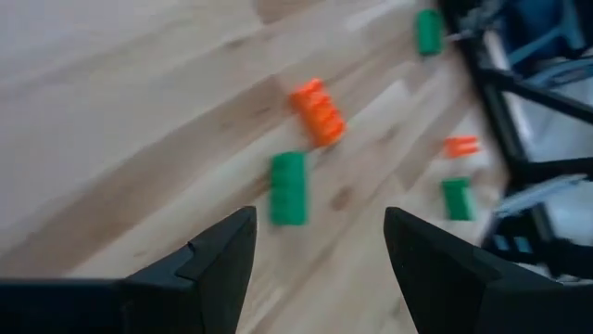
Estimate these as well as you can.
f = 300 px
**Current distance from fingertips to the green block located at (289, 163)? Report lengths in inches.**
6.2

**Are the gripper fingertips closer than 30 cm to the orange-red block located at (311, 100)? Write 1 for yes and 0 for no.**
1

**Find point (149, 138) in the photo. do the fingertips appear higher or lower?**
lower

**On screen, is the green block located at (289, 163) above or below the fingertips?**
above

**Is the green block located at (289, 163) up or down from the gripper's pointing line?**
down

